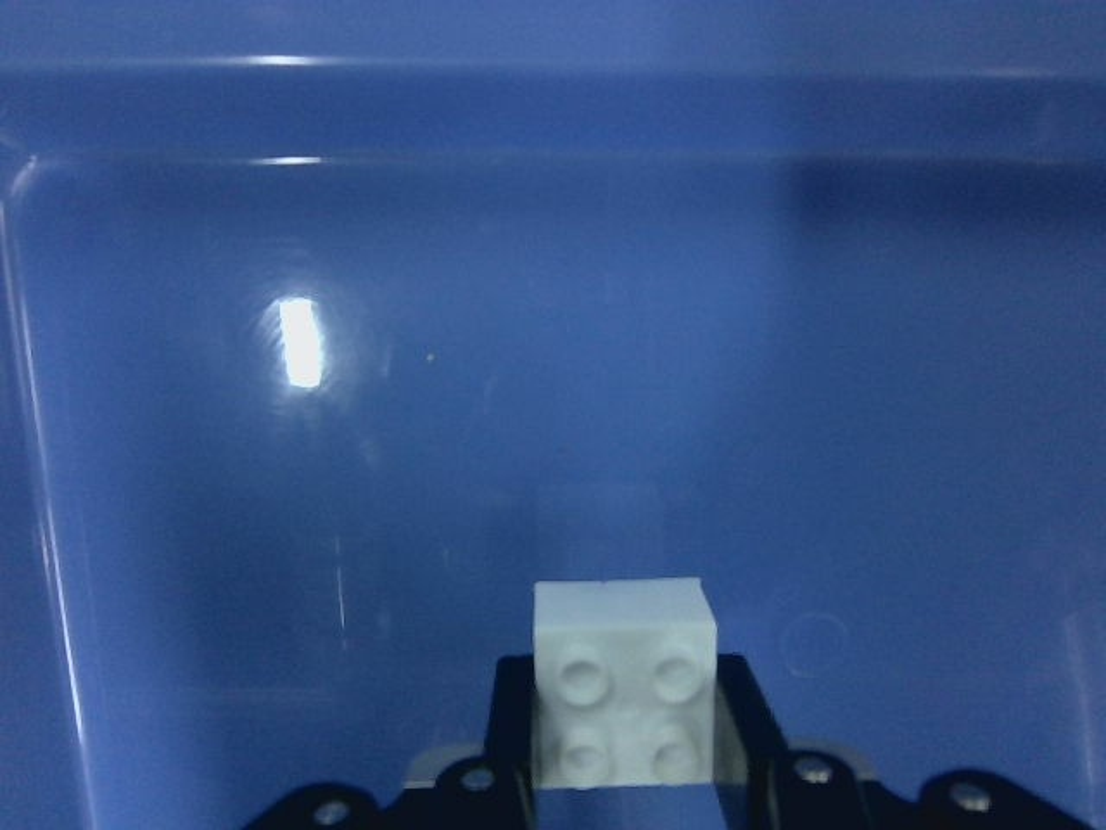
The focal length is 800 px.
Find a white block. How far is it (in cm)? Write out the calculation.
Pixel: (624, 649)
Endpoints: (625, 581), (625, 784)
Span in the image = 784 - 581 = 203 px
Physical span ≈ 3.6 cm
Distance = focal length * physical span / span in the image = 800 * 3.6 / 203 = 14.2 cm
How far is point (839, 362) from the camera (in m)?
0.173
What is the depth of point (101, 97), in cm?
13.9
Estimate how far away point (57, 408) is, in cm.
17.2
